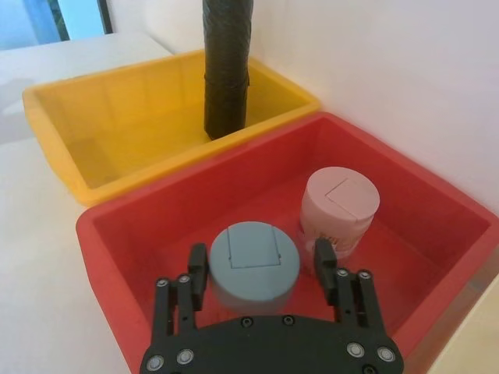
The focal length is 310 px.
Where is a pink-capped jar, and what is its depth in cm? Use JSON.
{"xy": [340, 202], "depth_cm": 19.7}
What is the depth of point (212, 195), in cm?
25.3
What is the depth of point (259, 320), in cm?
11.2
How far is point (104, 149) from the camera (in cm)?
33.4
